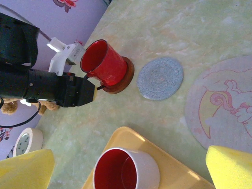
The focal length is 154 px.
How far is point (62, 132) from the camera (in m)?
0.472
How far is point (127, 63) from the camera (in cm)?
40.3
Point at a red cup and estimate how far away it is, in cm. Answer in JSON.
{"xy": [104, 62], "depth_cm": 33.4}
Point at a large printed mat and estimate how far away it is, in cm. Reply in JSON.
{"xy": [224, 102], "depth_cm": 25.3}
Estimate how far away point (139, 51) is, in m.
0.413
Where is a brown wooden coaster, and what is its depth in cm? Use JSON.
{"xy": [125, 77], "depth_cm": 38.9}
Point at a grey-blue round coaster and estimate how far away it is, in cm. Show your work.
Location: (160, 77)
Opposite edges: (140, 92), (181, 64)
Span in the image = sqrt((181 - 140)^2 + (92 - 64)^2) = 50 px
Real span: about 10.6 cm
Distance = focal length * real span / span in the image = 154 * 10.6 / 50 = 32.6 cm
